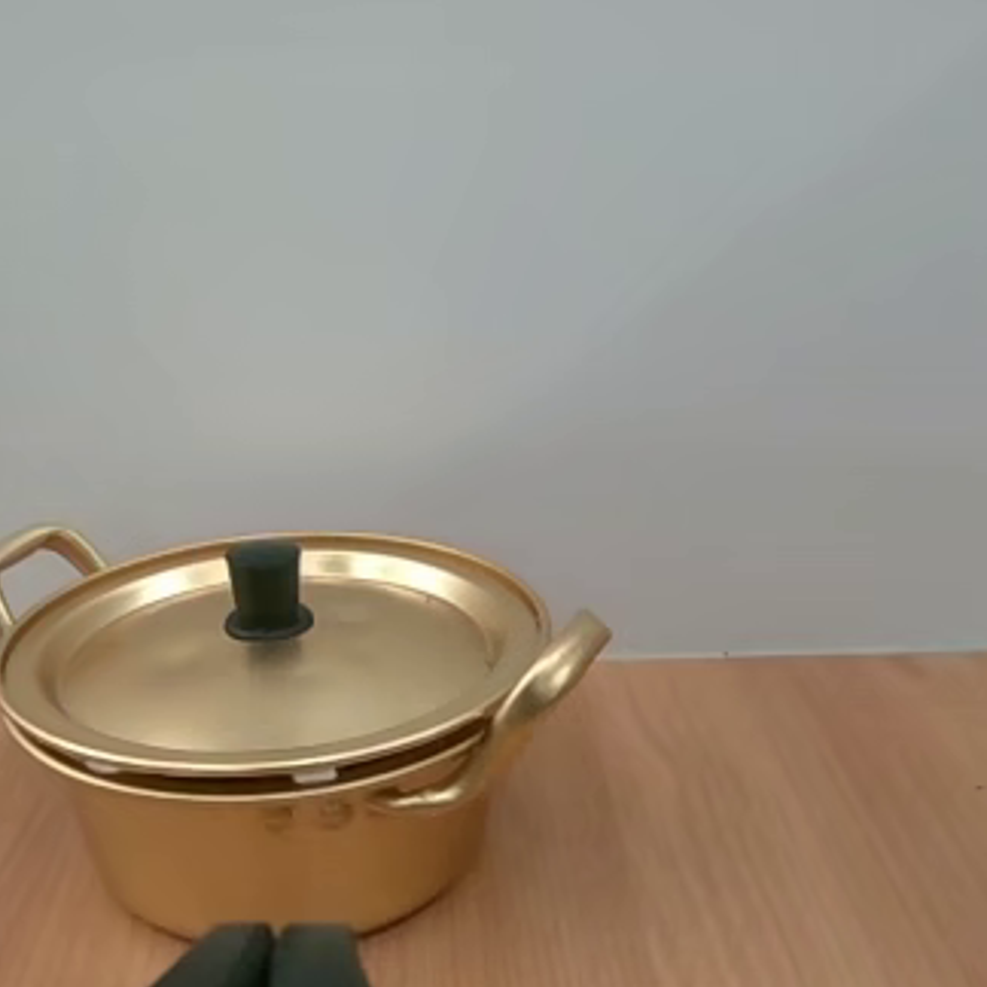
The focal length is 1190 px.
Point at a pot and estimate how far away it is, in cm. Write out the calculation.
Location: (281, 720)
Edge pixels: (10, 730), (524, 741)
Size in the image = √((524 − 10)² + (741 − 730)²) = 514 px
Physical size ≈ 14.1 cm
Depth = focal length × physical size / size in the image = 1190 × 14.1 / 514 = 32.6 cm
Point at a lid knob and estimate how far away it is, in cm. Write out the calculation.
Location: (269, 613)
Edge pixels: (262, 544), (271, 639)
Size in the image = √((271 − 262)² + (639 − 544)²) = 95 px
Physical size ≈ 2.9 cm
Depth = focal length × physical size / size in the image = 1190 × 2.9 / 95 = 36.3 cm
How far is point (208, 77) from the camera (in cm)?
40.5
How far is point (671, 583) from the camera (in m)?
0.490
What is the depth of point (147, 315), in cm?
44.3
